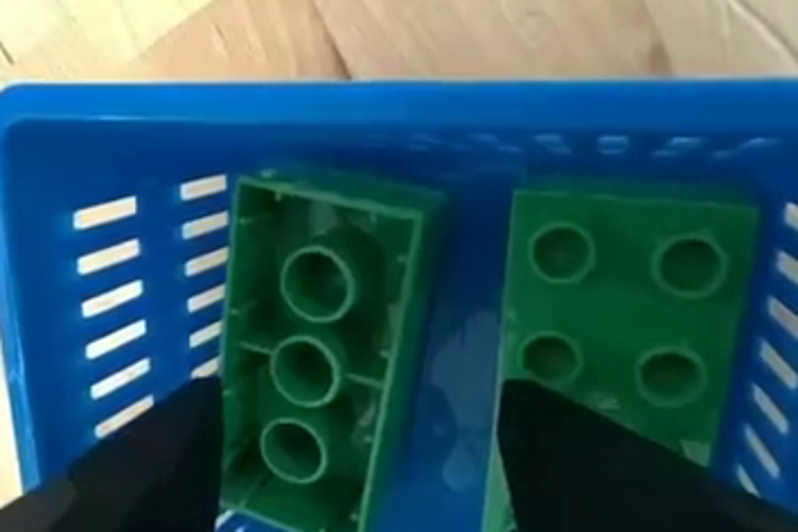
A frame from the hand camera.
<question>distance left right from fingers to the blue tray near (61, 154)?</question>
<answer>Approximately 4.2 centimetres to the left.</answer>
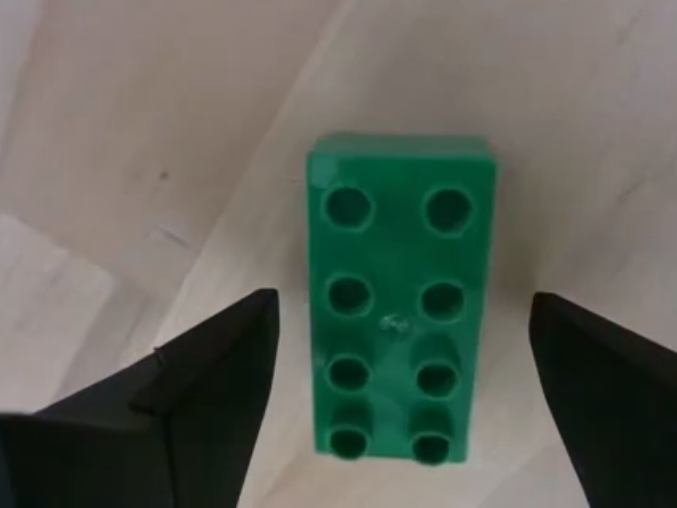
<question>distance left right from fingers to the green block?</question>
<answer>Approximately 0.3 centimetres to the left.</answer>
